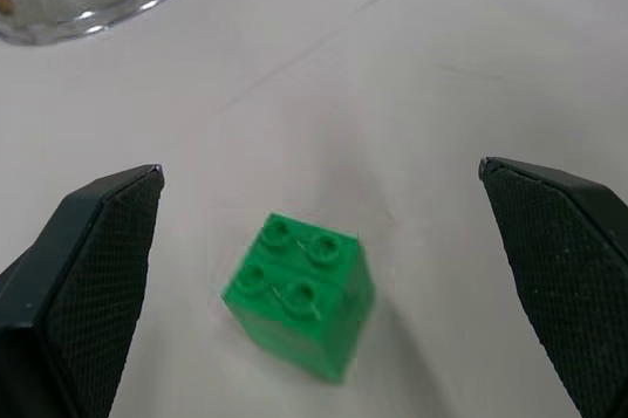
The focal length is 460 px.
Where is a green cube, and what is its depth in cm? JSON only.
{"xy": [297, 288], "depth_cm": 12.4}
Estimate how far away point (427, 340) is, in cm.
13.7
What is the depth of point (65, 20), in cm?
35.1
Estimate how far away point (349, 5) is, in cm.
29.0
